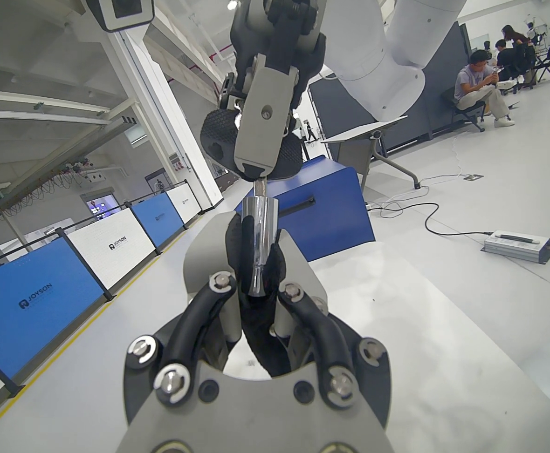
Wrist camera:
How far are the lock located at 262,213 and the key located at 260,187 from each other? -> 0.7 inches
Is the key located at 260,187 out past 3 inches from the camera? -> Yes
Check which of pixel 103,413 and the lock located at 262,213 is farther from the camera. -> Pixel 103,413
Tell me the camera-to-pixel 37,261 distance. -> 89.6 inches
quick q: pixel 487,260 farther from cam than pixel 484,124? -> No
